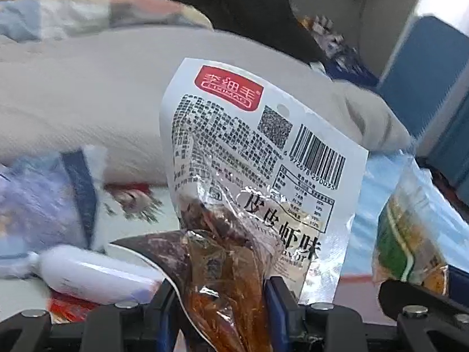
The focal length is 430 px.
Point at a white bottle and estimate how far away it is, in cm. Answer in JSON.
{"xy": [88, 275], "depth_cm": 47.0}
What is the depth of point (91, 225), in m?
0.512
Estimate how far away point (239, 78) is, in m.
0.199
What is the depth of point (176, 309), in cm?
12.3
